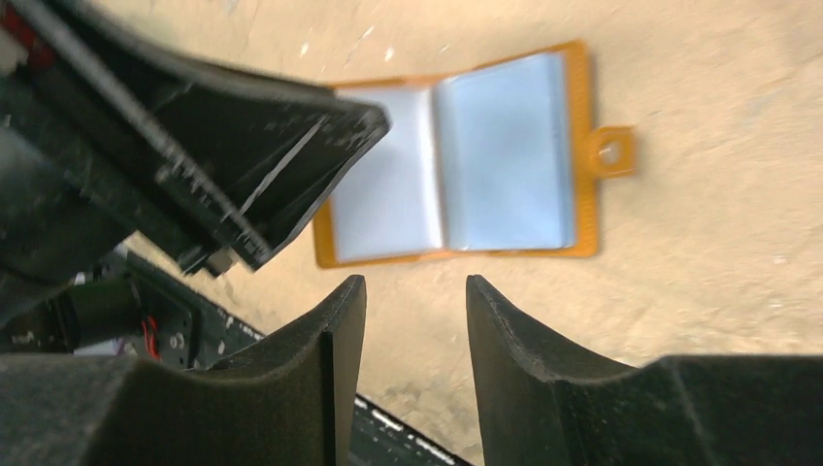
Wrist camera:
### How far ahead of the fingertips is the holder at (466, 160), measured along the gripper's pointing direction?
95 millimeters

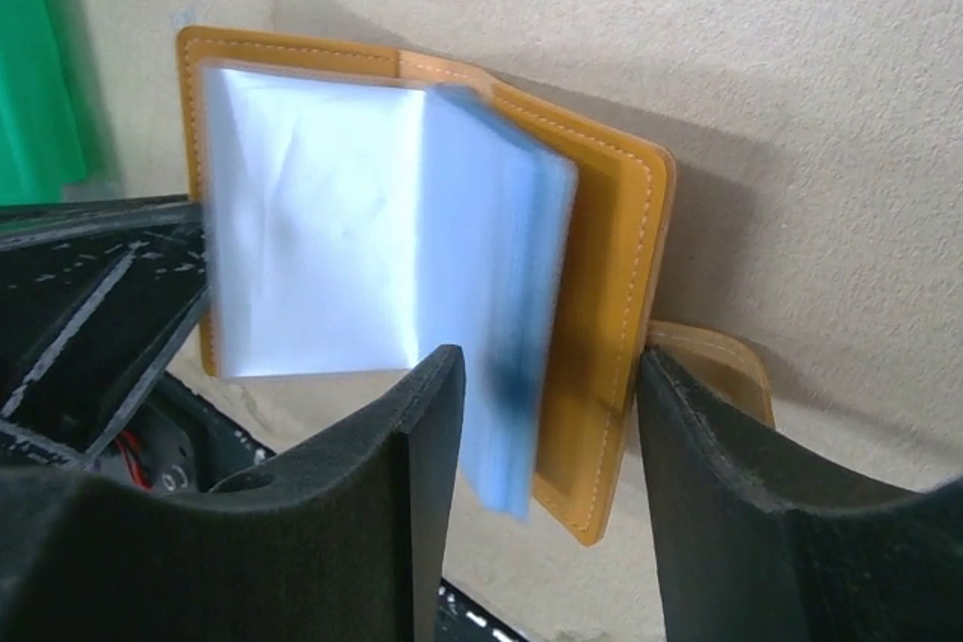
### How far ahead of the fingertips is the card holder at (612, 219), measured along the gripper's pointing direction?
12 millimeters

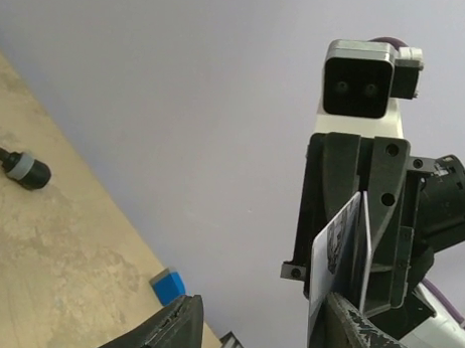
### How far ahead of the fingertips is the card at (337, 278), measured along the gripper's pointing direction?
11 millimeters

